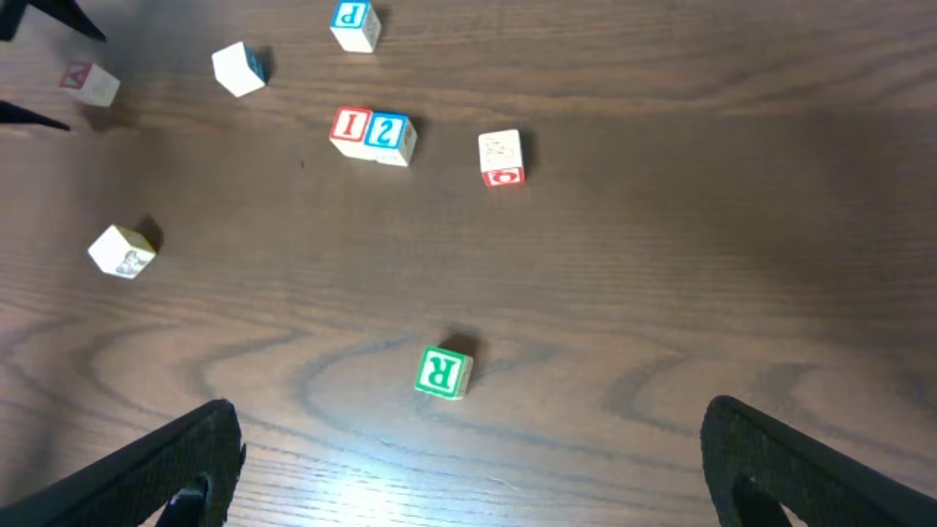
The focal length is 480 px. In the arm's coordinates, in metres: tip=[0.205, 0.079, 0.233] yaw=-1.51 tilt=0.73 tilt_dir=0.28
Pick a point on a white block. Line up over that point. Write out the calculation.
White block: at (122, 251)
Where the gripper would land: (535, 409)
Offset right in the picture ≈ -0.331 m
Offset up in the picture ≈ 0.121 m
Picture right, in the arm's axes = (cos(yaw), sin(yaw)) = (cos(-1.51), sin(-1.51)) = (0.061, -0.998)
Picture up, in the arm's axes = (-sin(yaw), cos(yaw)) = (0.998, 0.061)
Move = offset right · picture right + offset up · picture up = -0.331 · (0.061, -0.998) + 0.121 · (0.998, 0.061) = (0.101, 0.338) m
Target = tip + move = (0.205, 0.079) + (0.101, 0.338) = (0.306, 0.417) m
Distance to move = √(0.101² + 0.338²) = 0.353 m
Lined up before the move (within 0.02 m)? 0.353 ≥ 0.02, so no
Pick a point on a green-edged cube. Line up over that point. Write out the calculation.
Green-edged cube: at (444, 372)
Where the gripper would land: (535, 409)
Offset right in the picture ≈ -0.057 m
Offset up in the picture ≈ 0.023 m
Picture right, in the arm's axes = (cos(yaw), sin(yaw)) = (cos(-1.51), sin(-1.51)) = (0.061, -0.998)
Picture up, in the arm's axes = (-sin(yaw), cos(yaw)) = (0.998, 0.061)
Move = offset right · picture right + offset up · picture up = -0.057 · (0.061, -0.998) + 0.023 · (0.998, 0.061) = (0.019, 0.058) m
Target = tip + move = (0.205, 0.079) + (0.019, 0.058) = (0.224, 0.137) m
Distance to move = √(0.019² + 0.058²) = 0.061 m
Lined up before the move (within 0.02 m)? 0.061 ≥ 0.02, so no
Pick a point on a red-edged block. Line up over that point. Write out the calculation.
Red-edged block: at (508, 176)
Where the gripper would land: (535, 409)
Offset right in the picture ≈ -0.012 m
Offset up in the picture ≈ 0.165 m
Picture right, in the arm's axes = (cos(yaw), sin(yaw)) = (cos(-1.51), sin(-1.51)) = (0.061, -0.998)
Picture up, in the arm's axes = (-sin(yaw), cos(yaw)) = (0.998, 0.061)
Move = offset right · picture right + offset up · picture up = -0.012 · (0.061, -0.998) + 0.165 · (0.998, 0.061) = (0.164, 0.022) m
Target = tip + move = (0.205, 0.079) + (0.164, 0.022) = (0.369, 0.101) m
Distance to move = √(0.164² + 0.022²) = 0.165 m
Lined up before the move (within 0.02 m)? 0.165 ≥ 0.02, so no
